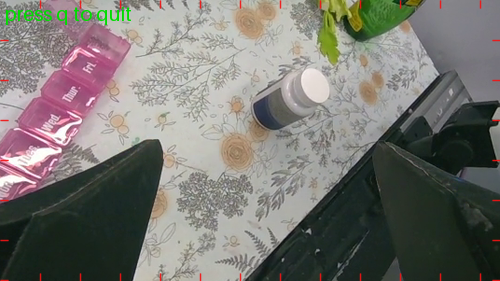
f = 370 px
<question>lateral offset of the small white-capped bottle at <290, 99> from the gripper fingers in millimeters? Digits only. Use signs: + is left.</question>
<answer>-20</answer>
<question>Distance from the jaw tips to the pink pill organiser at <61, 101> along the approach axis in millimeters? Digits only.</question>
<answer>108</answer>
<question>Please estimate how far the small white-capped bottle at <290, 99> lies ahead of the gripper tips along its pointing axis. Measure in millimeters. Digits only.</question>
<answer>166</answer>
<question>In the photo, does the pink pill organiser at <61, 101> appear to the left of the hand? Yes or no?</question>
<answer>Yes.</answer>
